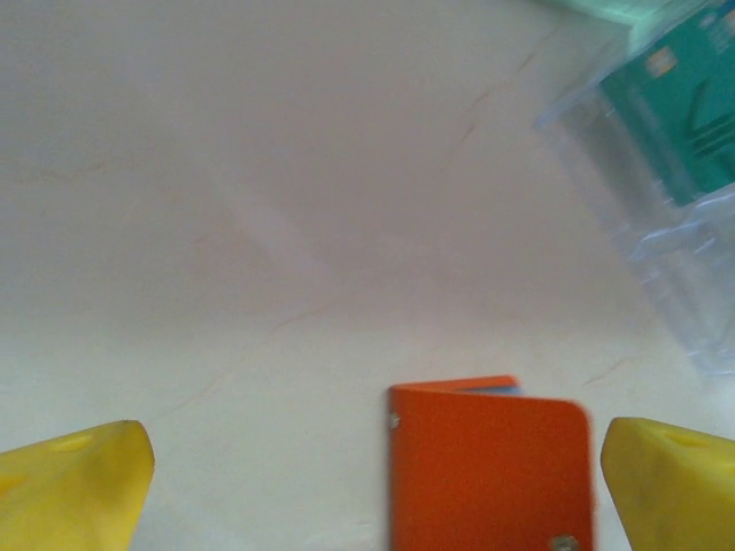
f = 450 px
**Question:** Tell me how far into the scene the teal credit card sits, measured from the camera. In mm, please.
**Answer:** 223

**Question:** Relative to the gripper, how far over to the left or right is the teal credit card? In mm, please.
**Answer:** 149 right

